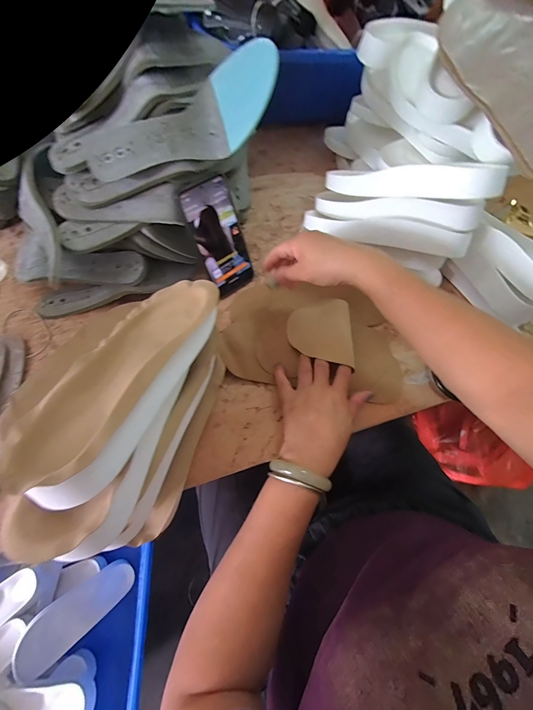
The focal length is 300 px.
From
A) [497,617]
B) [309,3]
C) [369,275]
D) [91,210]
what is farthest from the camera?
[309,3]

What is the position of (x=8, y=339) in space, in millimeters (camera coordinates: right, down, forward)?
(-376, -22, 430)

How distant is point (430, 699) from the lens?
156 millimetres

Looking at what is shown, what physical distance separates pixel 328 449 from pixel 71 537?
0.24m

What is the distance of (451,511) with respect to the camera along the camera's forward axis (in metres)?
0.46

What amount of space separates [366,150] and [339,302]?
0.33m

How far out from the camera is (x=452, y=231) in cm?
39.5

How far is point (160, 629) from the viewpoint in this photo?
0.70 m

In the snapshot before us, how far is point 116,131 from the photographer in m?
0.36

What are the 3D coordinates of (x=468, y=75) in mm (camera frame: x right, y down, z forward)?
(237, -330, 348)

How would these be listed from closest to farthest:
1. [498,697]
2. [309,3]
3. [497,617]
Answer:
1. [498,697]
2. [497,617]
3. [309,3]

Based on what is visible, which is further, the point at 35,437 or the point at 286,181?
the point at 286,181

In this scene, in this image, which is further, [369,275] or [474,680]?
[369,275]

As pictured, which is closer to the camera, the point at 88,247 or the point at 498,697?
the point at 498,697

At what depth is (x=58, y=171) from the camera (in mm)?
369

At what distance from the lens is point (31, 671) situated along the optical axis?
1.902 feet

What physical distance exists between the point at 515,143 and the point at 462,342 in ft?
0.85

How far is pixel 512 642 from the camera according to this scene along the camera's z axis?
0.17 metres

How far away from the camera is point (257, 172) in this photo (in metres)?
0.63

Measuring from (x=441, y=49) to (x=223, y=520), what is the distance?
70.8cm

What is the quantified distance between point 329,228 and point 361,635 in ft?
1.48

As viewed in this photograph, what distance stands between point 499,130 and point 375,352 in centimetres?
30.2

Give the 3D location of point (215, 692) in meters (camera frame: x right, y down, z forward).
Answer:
(-0.040, 0.268, 0.234)
